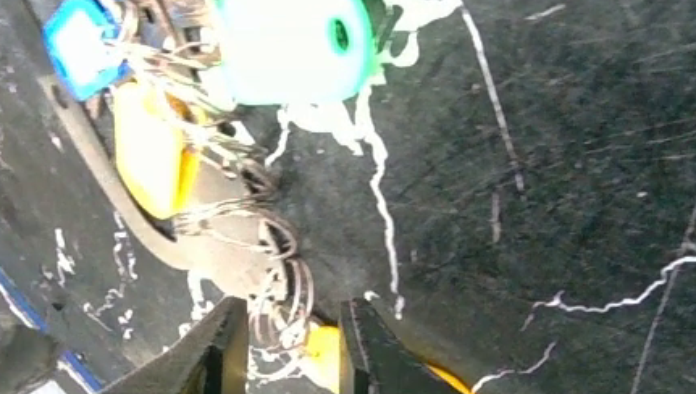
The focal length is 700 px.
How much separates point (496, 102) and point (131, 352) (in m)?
0.224

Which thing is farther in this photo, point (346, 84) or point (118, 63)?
point (118, 63)

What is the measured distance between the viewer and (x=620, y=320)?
11.6cm

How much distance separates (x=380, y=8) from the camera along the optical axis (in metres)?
0.118

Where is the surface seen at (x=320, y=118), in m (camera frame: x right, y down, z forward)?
(-0.006, -0.016, 0.141)

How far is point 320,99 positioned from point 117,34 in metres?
0.062

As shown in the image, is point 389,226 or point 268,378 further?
point 268,378

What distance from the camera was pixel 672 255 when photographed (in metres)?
0.105

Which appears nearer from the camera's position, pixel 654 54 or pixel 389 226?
pixel 654 54

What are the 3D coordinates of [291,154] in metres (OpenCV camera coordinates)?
(-0.012, -0.009, 0.153)

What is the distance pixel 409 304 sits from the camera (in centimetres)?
15.1

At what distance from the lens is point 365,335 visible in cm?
11.6

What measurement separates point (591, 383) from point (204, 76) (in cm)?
10.3

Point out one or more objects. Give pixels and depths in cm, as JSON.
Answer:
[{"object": "green tag", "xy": [294, 36], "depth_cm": 12.6}, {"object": "yellow tag", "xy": [325, 356], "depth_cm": 18.1}]

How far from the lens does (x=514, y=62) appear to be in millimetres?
107

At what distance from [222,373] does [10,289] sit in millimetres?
298

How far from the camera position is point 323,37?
12.1 centimetres

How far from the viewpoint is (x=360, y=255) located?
0.154m
